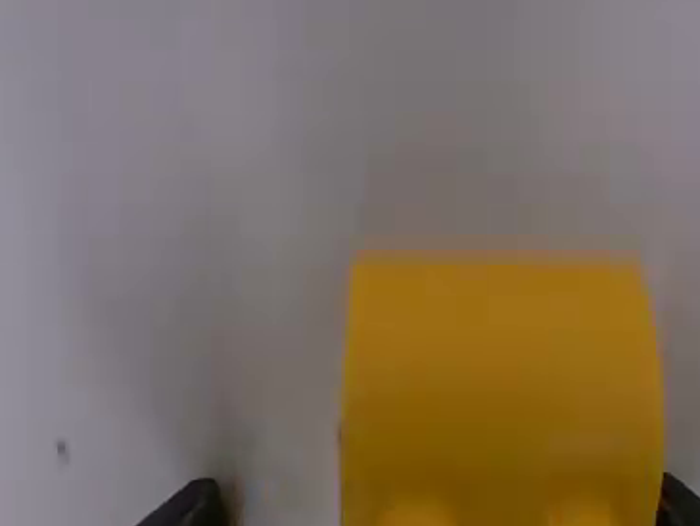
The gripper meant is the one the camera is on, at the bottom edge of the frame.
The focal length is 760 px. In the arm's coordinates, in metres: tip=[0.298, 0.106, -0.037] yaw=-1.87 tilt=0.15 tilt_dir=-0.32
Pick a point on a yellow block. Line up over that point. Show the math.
Yellow block: pixel (503, 371)
Where the gripper would land: (433, 519)
Offset right in the image ≈ 0.007 m
Offset up in the image ≈ 0.028 m
Image right, in the arm's axes = (cos(yaw), sin(yaw)) = (cos(-1.87), sin(-1.87)) = (-0.295, -0.956)
Image up, in the arm's axes = (-sin(yaw), cos(yaw)) = (0.956, -0.295)
Move = offset right × image right + offset up × image up = 0.007 × (-0.295, -0.956) + 0.028 × (0.956, -0.295) = (0.025, -0.015) m
New position = tip + move = (0.298, 0.106) + (0.025, -0.015) = (0.323, 0.091) m
Length of the move = √(0.025² + (-0.015)²) = 0.029 m
Lined up already (within 0.02 m)? 0.029 ≥ 0.02, so no
